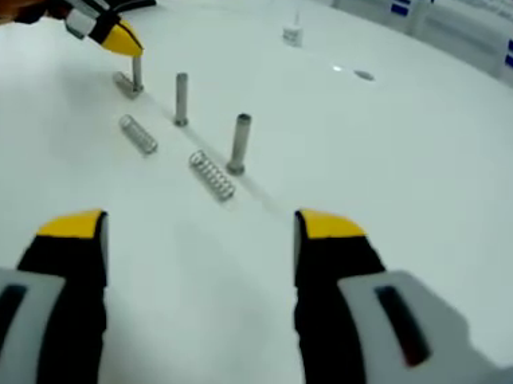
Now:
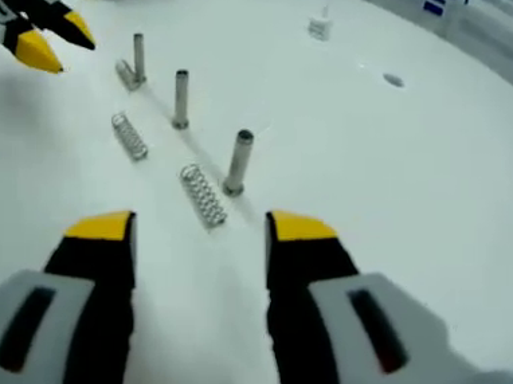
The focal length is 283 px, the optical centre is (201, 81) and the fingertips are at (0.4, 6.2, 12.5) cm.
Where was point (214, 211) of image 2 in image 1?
[223, 187]
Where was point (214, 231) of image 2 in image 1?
[225, 203]
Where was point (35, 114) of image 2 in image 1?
[45, 119]
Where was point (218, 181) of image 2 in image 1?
[222, 164]
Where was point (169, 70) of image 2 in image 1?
[164, 79]
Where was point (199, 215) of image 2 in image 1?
[210, 192]
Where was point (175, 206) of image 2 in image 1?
[185, 188]
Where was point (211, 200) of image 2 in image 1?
[219, 179]
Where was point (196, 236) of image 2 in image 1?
[208, 209]
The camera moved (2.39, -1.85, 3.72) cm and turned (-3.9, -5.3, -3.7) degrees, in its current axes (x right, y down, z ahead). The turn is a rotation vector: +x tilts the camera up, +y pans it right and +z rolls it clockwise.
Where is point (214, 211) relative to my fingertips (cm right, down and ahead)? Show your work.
Same point in image 1: (223, 187)
Lens distortion: too large to triangulate
Estimated depth ~ 18.2 cm
Right of the camera ~ 0.9 cm
Down from the camera ~ 9.1 cm
Offset = (right, down, depth) - fingertips = (0.9, 9.1, 18.2) - (0.4, 6.2, 12.5) = (0.5, 2.9, 5.7) cm
Would closing now pinch that exact spot? no
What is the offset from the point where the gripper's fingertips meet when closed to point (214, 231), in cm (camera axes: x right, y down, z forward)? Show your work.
Same point in image 1: (225, 203)
Lens distortion: too large to triangulate
Estimated depth ~ 17.4 cm
Right of the camera ~ 0.9 cm
Down from the camera ~ 10.3 cm
Offset = (right, down, depth) - fingertips = (0.9, 10.3, 17.4) - (0.4, 6.2, 12.5) = (0.5, 4.1, 4.9) cm
Would closing now pinch that exact spot? no
